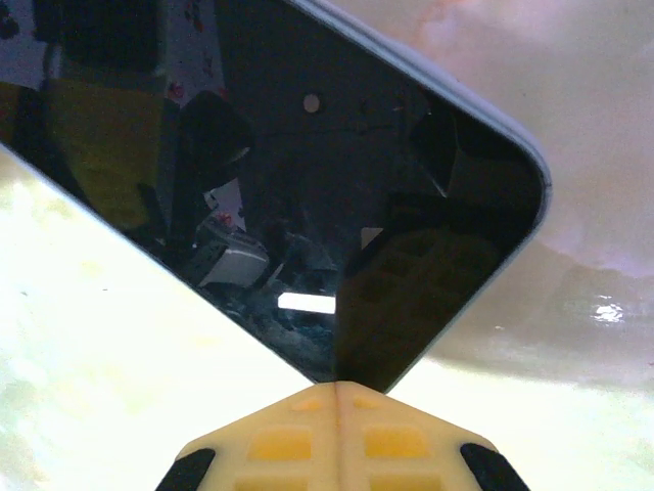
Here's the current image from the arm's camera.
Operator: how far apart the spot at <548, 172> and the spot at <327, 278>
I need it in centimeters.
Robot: Around 5.3 centimetres.
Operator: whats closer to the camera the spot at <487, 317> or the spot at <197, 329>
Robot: The spot at <487, 317>.
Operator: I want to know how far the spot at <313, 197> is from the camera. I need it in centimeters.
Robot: Around 9.2 centimetres.
